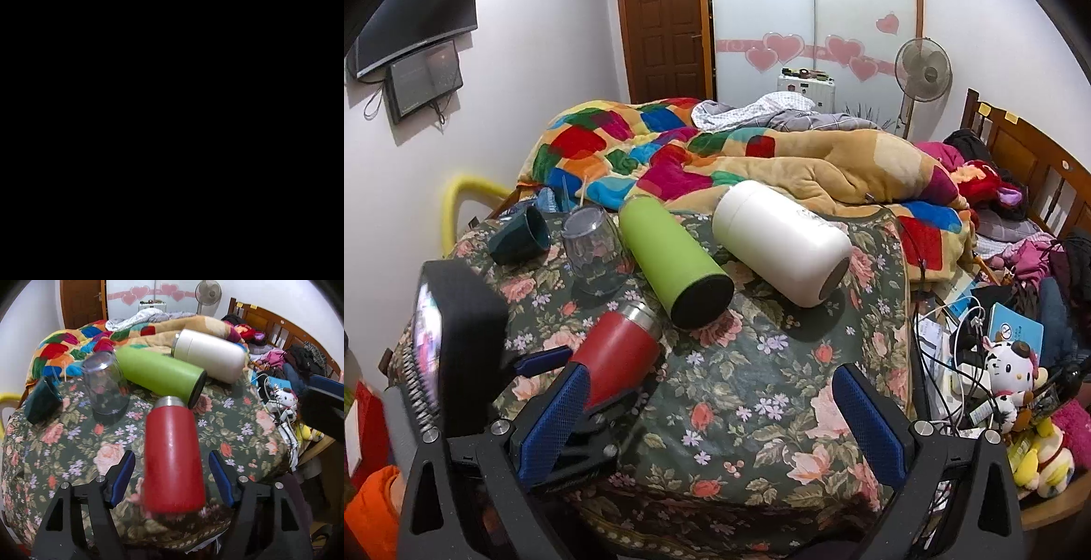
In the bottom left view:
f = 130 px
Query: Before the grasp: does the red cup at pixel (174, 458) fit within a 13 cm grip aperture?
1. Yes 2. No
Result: 1
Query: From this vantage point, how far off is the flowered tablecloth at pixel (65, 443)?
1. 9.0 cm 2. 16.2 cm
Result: 2
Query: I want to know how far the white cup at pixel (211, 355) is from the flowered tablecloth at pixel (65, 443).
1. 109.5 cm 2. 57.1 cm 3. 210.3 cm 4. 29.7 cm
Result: 4
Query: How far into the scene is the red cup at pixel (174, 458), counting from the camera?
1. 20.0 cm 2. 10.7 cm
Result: 2
